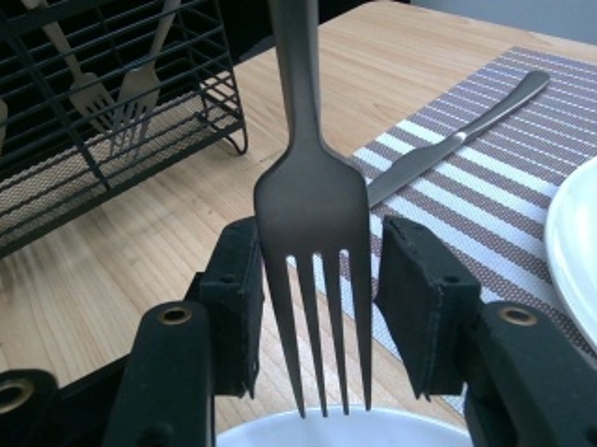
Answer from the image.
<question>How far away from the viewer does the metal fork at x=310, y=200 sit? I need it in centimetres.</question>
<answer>8.1 cm, roughly.</answer>
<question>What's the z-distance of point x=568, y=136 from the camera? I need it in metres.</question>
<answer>Approximately 0.272 m.</answer>
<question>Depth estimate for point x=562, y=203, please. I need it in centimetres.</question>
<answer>The depth is 21.1 cm.</answer>
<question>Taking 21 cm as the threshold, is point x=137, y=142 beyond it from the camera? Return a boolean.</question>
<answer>true</answer>
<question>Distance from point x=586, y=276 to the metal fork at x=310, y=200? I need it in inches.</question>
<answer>About 6.7 in.</answer>
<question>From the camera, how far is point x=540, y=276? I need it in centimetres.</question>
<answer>The depth is 20.3 cm.</answer>
